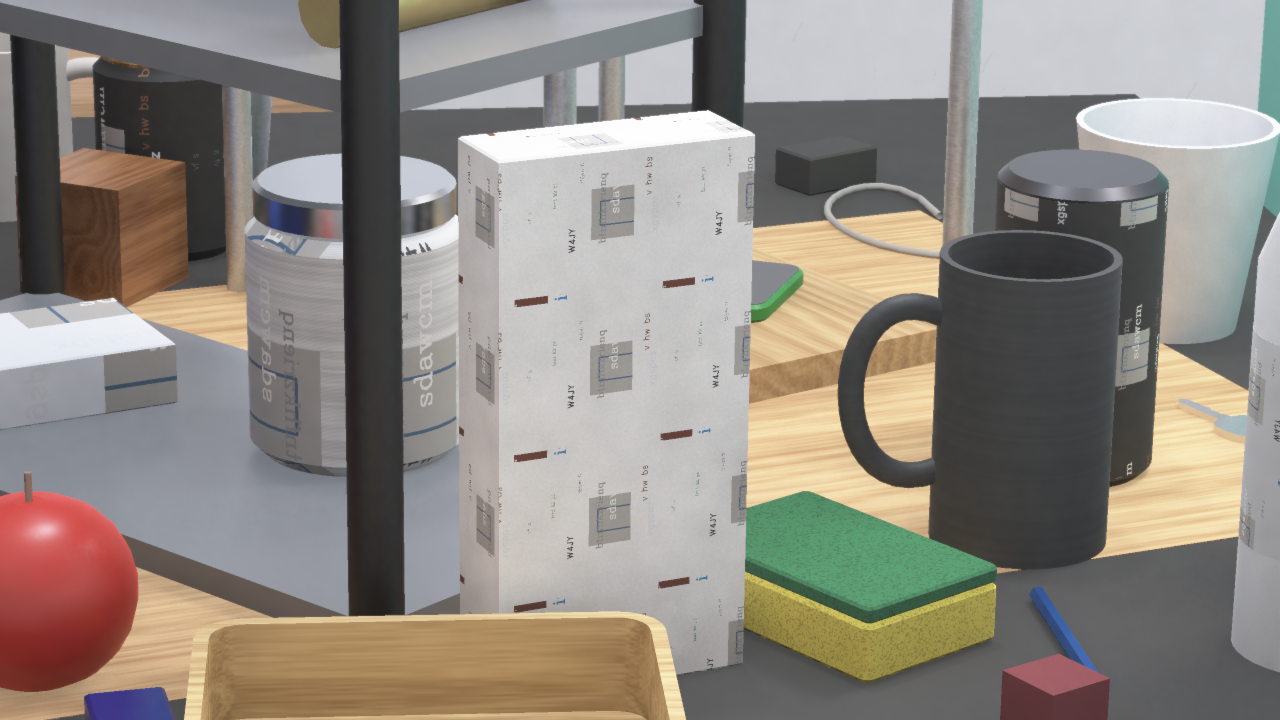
Checking: how far is the point at <947, 676> from my camera right now, in cm?
117.1 centimeters
the cup at <1197, 199> or the point at <965, 437> nearer to camera
the point at <965, 437>
What's the as-the-crow-flies distance from the block at <825, 165> to the box at <608, 374>, in cm?
64.5 centimeters
Guess how far the box at <608, 374> is from the lens. Measure in cm.
112.3 centimeters
Is the camera more than 300 centimeters away from the block at <825, 165>? Yes or no?
no
Estimate the distance between the camera and the point at <1175, 648>. Measure in cm.
119.7 centimeters
So how far away from us is the point at <208, 665> in this picture, in cm?
109.8 centimeters
